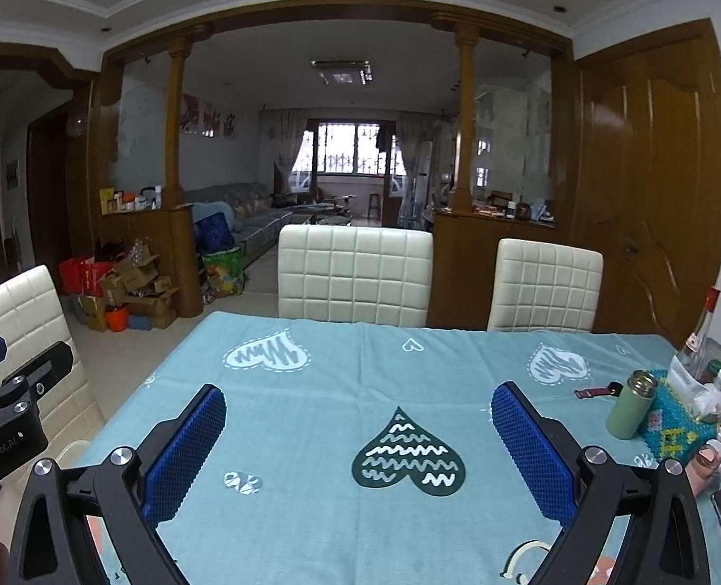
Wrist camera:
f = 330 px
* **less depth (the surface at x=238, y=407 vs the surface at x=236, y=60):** the surface at x=238, y=407
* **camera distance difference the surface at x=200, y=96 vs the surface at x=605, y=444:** 293 centimetres
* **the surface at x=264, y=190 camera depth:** 507 centimetres
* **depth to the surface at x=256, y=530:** 27 centimetres
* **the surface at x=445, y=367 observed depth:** 60 centimetres
